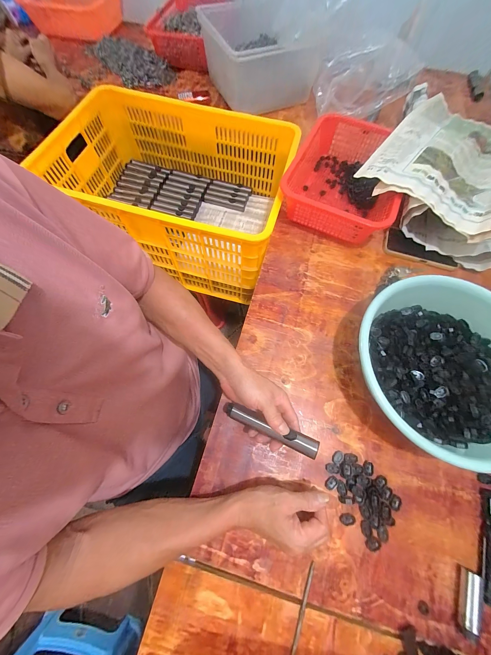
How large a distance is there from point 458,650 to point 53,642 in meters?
0.98

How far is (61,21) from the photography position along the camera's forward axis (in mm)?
742

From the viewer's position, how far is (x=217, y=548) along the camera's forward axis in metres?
0.35

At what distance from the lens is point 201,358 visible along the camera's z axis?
38.1 cm

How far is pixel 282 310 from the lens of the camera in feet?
1.56

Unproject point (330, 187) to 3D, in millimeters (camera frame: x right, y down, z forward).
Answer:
(224, -368, 608)

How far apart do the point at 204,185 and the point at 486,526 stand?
3.371 ft

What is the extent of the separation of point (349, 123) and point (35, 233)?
2.448 ft

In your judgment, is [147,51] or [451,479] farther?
[147,51]

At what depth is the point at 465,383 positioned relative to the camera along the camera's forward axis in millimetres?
402

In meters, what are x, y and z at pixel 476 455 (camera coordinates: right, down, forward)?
(0.326, 0.180, 0.327)

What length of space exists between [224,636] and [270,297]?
0.52m

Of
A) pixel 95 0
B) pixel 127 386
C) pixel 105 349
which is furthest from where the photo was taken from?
pixel 95 0

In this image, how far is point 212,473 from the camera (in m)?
0.39

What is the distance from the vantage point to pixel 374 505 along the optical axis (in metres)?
0.36

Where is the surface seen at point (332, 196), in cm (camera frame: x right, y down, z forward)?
(22.6, -33.7, 59.8)

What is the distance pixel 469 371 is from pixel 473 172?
494mm

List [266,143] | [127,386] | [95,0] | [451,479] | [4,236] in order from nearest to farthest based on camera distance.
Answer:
[4,236], [127,386], [451,479], [266,143], [95,0]

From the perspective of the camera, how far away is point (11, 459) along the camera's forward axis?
0.571 feet

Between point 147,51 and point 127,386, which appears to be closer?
point 127,386

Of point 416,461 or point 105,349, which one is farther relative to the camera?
point 416,461

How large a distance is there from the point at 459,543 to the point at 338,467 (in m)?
0.21

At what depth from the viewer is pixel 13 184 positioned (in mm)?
188
